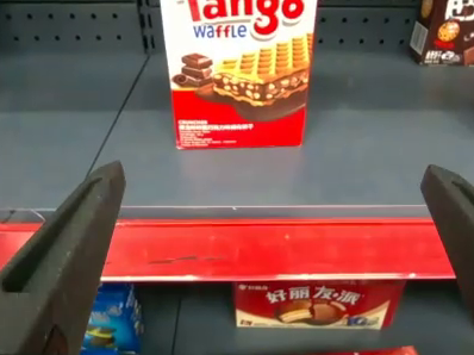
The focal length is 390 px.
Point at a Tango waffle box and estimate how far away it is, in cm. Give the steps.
Position in the image: (238, 57)
Edges: (167, 61), (311, 61)
Apparent size = 311 − 167 = 144 px
Actual size ≈ 9.7 cm
Depth = focal length × actual size ÷ apparent size = 390 × 9.7 ÷ 144 = 26.3 cm
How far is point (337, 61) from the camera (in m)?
0.455
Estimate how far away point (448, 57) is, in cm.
44.5
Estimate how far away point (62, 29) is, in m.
0.460
